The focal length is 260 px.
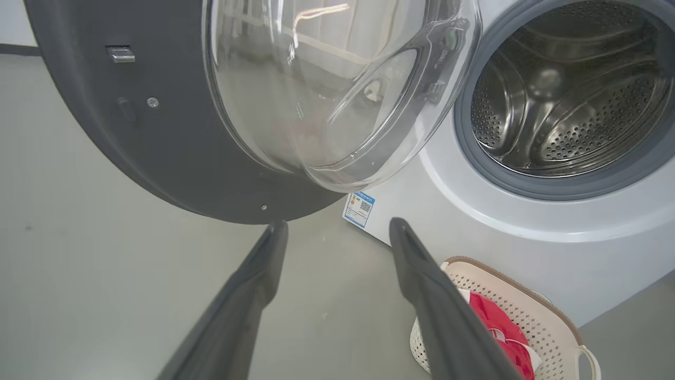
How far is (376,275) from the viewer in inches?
27.59

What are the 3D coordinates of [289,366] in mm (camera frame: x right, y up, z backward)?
(-92, -316, -488)

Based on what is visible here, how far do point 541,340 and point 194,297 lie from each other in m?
0.754

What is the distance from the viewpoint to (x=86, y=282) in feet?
1.633

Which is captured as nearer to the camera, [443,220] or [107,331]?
[107,331]

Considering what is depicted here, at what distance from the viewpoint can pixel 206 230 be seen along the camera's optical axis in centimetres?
66.9

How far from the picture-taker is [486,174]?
542 mm

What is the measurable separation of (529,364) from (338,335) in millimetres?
383

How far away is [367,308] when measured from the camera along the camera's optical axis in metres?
0.623

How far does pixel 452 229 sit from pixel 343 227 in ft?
1.038

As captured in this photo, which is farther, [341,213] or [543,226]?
[341,213]

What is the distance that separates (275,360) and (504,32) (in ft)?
2.348

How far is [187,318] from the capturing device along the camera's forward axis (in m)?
0.504

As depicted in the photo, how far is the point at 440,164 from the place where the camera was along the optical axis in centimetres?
58.4

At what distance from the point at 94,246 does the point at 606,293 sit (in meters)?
1.072

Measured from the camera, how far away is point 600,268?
1.534 ft

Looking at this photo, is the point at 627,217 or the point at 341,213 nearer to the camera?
the point at 627,217

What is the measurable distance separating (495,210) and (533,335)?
0.963 feet

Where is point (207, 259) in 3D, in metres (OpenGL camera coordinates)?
(-0.308, -0.139, -0.608)

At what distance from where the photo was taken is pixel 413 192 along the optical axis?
65.2 centimetres

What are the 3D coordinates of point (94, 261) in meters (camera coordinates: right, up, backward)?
(-0.521, -0.129, -0.533)
